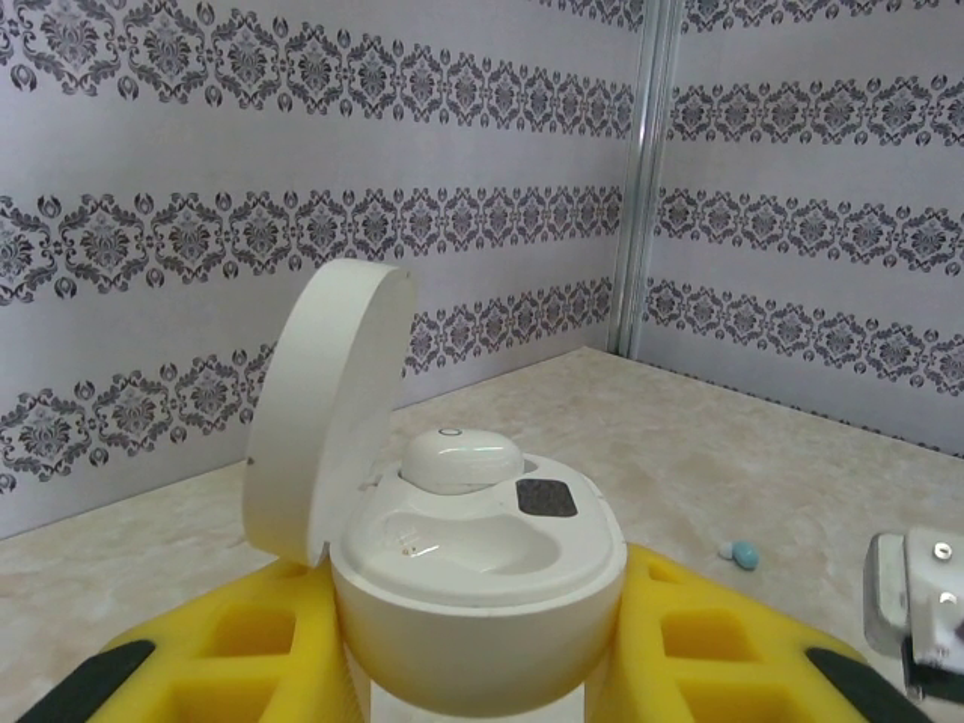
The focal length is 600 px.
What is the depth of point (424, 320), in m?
0.664
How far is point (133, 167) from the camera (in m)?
0.425
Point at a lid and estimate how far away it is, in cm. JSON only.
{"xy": [326, 402], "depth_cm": 6.0}
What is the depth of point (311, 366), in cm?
6.1
